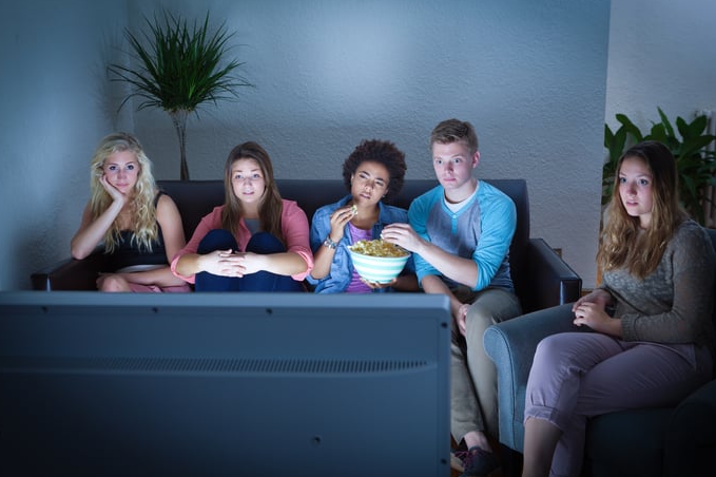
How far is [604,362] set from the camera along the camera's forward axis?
5.77 ft

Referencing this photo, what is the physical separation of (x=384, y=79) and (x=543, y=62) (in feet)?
2.98

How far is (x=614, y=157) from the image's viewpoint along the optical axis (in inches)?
195

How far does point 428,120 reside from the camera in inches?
145

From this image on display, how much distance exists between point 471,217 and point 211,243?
3.19ft

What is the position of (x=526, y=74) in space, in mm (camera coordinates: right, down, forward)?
(963, -936, 3625)

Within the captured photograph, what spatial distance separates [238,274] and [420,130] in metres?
1.88

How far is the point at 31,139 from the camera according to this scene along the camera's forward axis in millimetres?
2660

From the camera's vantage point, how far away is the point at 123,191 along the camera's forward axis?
2.50 metres

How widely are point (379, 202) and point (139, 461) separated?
196cm

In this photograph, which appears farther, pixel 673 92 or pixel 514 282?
pixel 673 92

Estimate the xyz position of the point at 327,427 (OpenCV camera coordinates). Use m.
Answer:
(-0.03, 0.19, 0.65)

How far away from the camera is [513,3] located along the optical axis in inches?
140

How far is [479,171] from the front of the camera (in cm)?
376

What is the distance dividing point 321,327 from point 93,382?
0.77ft

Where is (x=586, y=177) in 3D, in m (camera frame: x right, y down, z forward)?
(1.35, -0.36, 3.75)

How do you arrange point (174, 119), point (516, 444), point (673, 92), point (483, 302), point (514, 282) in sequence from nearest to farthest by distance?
point (516, 444) < point (483, 302) < point (514, 282) < point (174, 119) < point (673, 92)

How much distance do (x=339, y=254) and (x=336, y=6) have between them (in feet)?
5.69

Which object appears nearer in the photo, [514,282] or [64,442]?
[64,442]

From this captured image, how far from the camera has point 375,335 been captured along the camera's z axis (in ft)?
2.09

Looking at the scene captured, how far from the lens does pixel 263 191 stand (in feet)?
8.01

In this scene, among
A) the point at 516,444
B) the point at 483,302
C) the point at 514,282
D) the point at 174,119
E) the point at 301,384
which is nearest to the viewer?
the point at 301,384

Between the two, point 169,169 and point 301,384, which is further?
point 169,169
